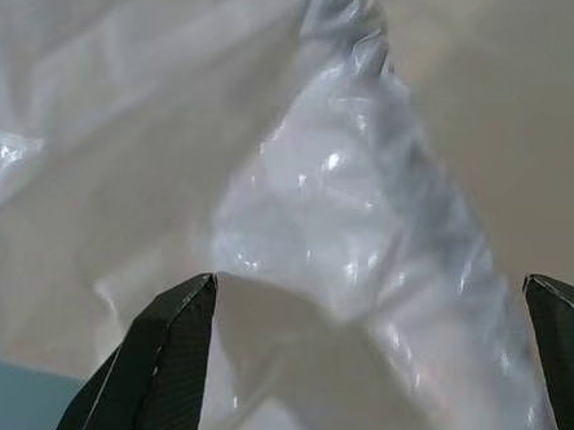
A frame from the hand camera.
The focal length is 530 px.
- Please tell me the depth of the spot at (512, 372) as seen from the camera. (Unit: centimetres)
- About 9.4 centimetres.
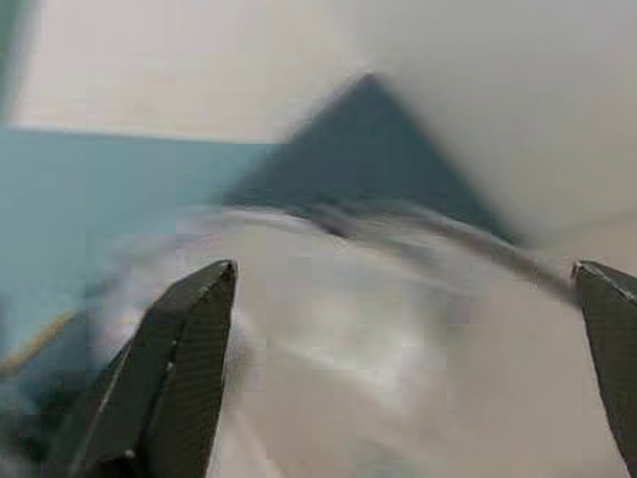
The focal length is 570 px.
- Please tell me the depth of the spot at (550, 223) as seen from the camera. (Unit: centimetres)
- About 87.6 centimetres.
